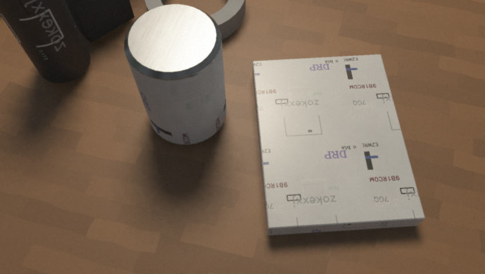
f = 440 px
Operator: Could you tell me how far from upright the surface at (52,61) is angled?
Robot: 0°
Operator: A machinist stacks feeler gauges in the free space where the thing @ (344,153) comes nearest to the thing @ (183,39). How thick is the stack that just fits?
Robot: 3 centimeters
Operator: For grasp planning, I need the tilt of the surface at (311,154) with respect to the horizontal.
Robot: 0°
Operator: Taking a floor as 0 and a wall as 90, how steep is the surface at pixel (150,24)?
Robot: 0°
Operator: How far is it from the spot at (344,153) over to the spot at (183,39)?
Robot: 17 centimeters
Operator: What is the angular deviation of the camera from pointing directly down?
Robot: 29°
